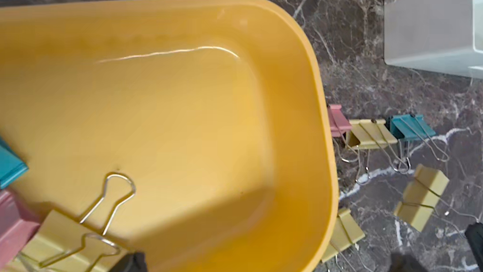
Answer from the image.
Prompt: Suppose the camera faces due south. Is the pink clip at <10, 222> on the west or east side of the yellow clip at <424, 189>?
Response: East.

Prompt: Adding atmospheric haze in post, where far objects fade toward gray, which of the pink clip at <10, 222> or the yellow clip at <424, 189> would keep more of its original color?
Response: The pink clip.

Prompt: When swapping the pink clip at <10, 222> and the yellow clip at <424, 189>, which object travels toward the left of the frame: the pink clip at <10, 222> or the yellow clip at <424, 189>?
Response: The yellow clip.

